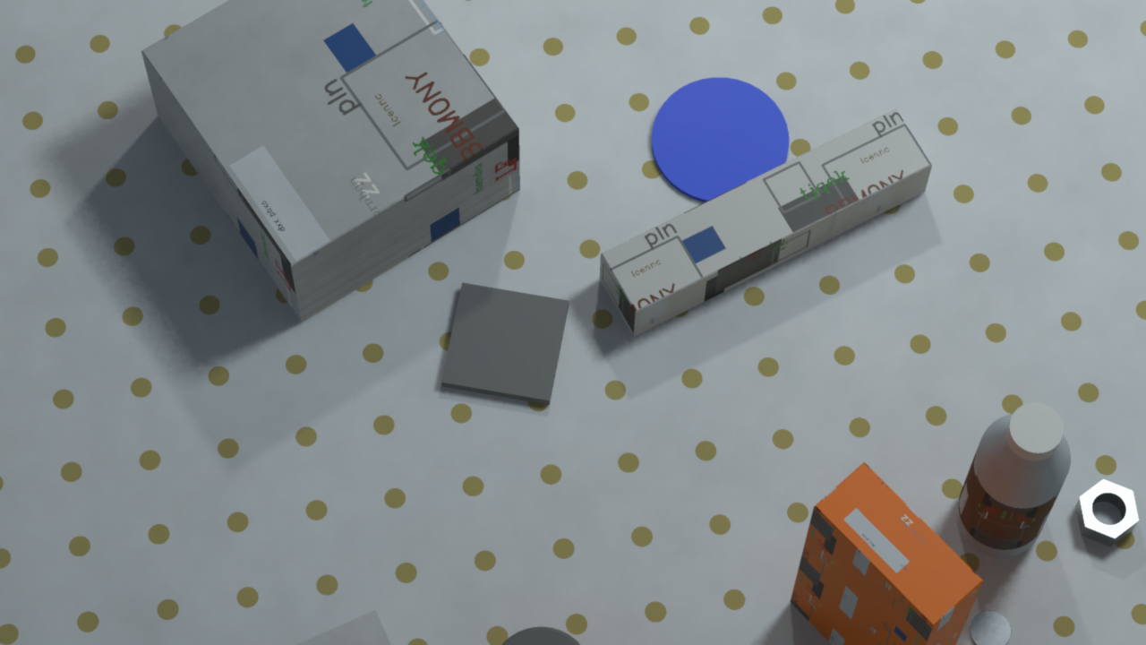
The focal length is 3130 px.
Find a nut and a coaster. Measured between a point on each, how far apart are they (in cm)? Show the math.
Nut: at (1111, 496), depth: about 186.8 cm
Coaster: at (718, 136), depth: about 196.3 cm
Gap in the image plane: about 31.9 cm
Depth gap = 196.3 - 186.8 = 9.5 cm
Distance = sqrt(gap in the image plane^2 + depth gap^2) = sqrt(31.9^2 + 9.5^2) = 33.3 cm
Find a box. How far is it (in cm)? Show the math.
Position in the image: (334, 133)
Opposite edges: (211, 193), (456, 43)
Span in the image = sqrt((456 - 211)^2 + (193 - 43)^2) = 287 px
Physical span: about 17.8 cm
Depth = focal length * physical span / span in the image = 3130 * 17.8 / 287 = 194.1 cm
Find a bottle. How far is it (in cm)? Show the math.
Position in the image: (1013, 481)
Opposite edges: (972, 460), (1056, 498)
Span in the image = sqrt((1056 - 972)^2 + (498 - 460)^2) = 92 px
Physical span: about 5.2 cm
Depth = focal length * physical span / span in the image = 3130 * 5.2 / 92 = 176.9 cm
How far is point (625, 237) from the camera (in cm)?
194.0
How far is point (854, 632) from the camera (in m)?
1.79
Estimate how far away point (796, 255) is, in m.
1.94
